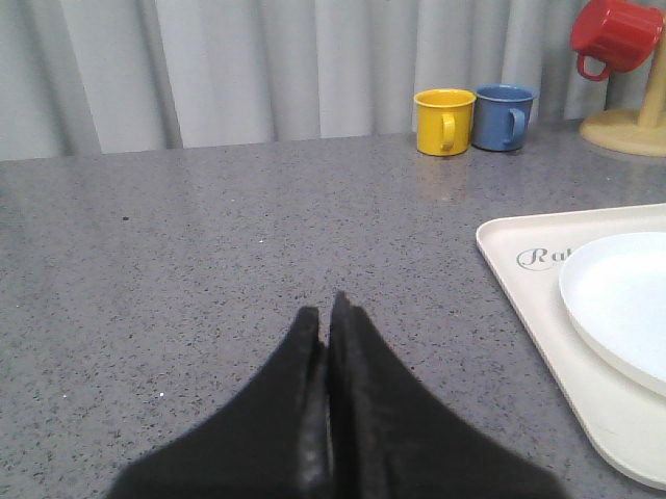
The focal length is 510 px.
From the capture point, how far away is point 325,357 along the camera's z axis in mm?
114

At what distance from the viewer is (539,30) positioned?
67.9cm

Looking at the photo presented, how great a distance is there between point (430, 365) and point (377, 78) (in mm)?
477

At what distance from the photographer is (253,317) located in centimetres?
39.2

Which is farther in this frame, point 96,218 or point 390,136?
point 390,136

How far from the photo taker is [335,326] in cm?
11.8

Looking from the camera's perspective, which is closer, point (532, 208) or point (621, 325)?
point (621, 325)

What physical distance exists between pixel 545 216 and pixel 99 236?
17.18 inches

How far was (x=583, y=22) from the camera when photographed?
605 millimetres

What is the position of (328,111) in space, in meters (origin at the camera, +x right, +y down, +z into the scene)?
(-0.008, -0.162, 0.721)

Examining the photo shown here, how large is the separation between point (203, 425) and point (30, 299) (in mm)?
432

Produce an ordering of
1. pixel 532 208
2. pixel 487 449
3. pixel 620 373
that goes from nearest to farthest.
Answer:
pixel 487 449 → pixel 620 373 → pixel 532 208

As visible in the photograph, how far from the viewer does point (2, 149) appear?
0.719 meters

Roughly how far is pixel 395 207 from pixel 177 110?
357 millimetres

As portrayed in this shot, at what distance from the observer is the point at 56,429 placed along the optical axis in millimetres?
312

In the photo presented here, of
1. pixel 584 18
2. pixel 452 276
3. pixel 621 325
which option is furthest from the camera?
pixel 584 18

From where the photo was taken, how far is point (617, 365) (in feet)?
1.034

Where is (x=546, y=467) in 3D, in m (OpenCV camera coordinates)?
(0.112, 0.127, 0.271)

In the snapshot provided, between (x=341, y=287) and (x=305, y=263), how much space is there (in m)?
0.050

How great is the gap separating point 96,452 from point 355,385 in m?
0.274

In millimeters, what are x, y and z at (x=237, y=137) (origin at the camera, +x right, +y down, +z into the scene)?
(-137, -127, 729)

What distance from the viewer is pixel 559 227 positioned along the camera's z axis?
47.3 cm

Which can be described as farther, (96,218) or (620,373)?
(96,218)
